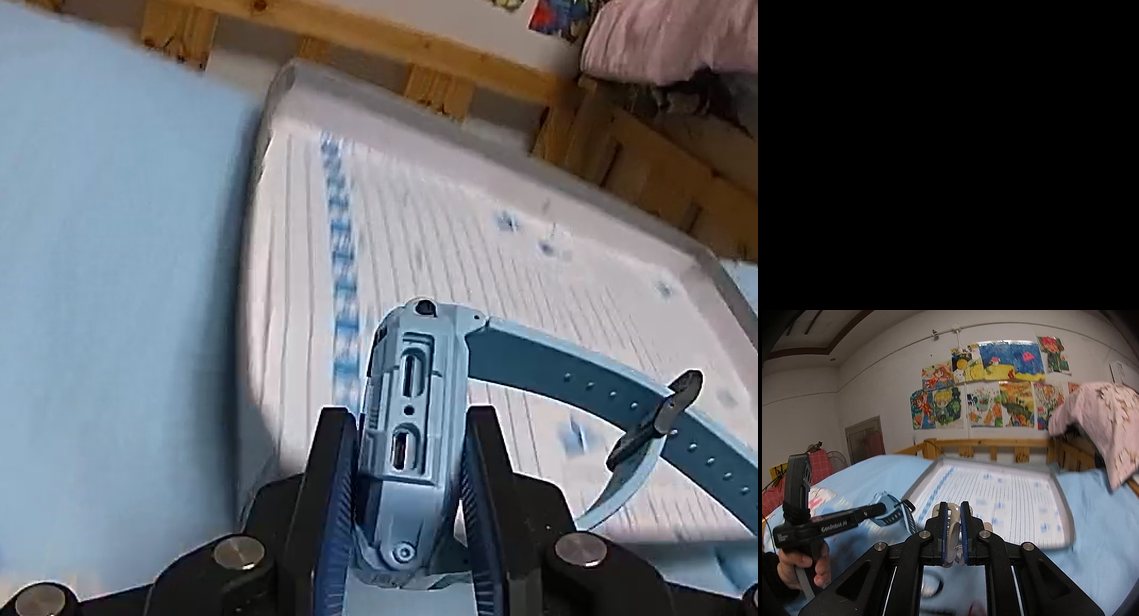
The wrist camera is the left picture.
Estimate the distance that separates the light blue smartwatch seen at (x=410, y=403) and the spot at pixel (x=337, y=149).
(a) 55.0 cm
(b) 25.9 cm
(b) 25.9 cm
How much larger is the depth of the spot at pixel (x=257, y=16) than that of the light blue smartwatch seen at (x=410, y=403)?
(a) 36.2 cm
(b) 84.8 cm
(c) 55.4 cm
(b) 84.8 cm
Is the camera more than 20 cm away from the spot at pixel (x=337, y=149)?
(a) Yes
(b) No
(a) Yes
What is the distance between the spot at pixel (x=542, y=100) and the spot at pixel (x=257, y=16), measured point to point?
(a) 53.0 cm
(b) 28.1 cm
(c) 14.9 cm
(a) 53.0 cm
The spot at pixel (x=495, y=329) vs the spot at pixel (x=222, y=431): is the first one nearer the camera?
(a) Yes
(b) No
(a) Yes
